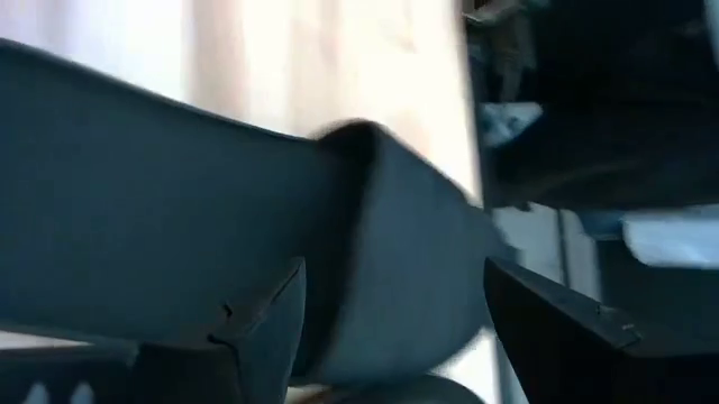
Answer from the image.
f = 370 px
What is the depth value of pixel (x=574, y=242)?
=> 182.6cm.
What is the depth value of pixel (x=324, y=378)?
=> 14.1cm.
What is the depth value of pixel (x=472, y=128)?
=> 26.1cm.
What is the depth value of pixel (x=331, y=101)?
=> 20.0cm.
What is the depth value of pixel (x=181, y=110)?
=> 14.9cm.
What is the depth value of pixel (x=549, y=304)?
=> 7.6cm.
